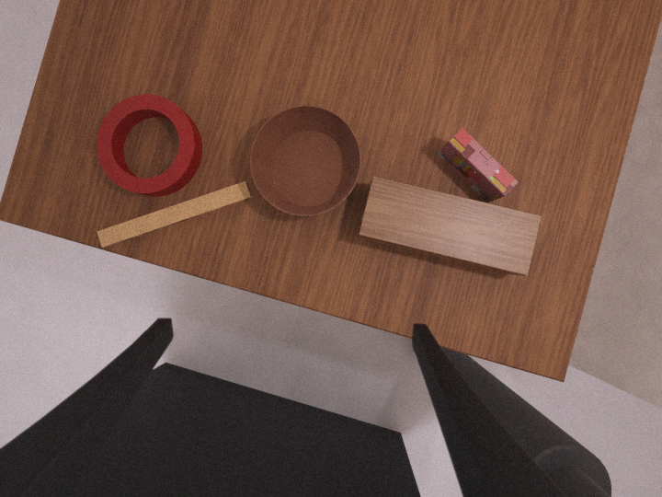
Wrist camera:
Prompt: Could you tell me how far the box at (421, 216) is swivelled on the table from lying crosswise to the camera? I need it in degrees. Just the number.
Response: 14

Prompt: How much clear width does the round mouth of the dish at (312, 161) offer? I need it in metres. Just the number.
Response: 0.112

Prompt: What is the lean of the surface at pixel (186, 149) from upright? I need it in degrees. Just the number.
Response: 90

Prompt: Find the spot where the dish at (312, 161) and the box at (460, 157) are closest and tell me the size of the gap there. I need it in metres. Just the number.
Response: 0.087

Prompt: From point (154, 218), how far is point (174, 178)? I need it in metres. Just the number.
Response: 0.054

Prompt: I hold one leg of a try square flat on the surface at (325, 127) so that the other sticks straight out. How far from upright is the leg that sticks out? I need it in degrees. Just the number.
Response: 63

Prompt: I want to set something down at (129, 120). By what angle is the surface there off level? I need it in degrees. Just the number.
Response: 89

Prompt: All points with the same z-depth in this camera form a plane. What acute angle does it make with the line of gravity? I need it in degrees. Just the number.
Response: 87

